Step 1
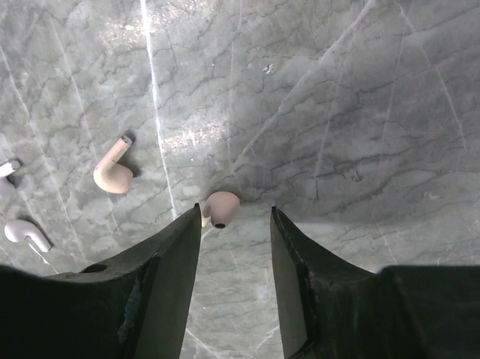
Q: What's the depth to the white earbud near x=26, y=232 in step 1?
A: ~0.197m
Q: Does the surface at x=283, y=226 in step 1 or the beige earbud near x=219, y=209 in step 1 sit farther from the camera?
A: the beige earbud near x=219, y=209 in step 1
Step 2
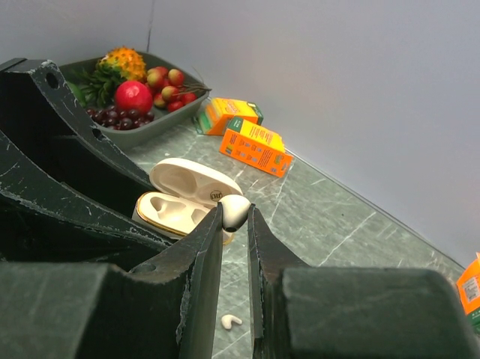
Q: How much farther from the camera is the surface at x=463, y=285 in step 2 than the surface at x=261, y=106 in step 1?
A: 0.503m
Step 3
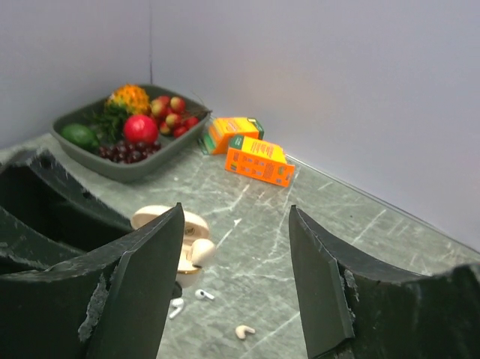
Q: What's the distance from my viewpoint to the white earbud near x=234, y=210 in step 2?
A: ~0.139m
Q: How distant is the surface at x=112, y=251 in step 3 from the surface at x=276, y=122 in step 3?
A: ~0.774m
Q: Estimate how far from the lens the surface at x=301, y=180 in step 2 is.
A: ~0.727m
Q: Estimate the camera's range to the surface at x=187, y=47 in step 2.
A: ~0.845m
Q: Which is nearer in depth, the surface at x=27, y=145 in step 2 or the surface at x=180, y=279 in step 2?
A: the surface at x=180, y=279 in step 2
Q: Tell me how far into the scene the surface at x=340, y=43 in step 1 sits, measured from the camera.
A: ~0.102m
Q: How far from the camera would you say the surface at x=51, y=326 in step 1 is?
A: ~0.041m
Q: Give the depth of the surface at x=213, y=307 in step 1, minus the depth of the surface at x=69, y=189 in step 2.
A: 0.084m
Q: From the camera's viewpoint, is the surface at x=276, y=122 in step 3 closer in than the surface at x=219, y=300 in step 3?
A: no
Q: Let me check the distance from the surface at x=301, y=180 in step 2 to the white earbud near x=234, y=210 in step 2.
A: ~0.605m
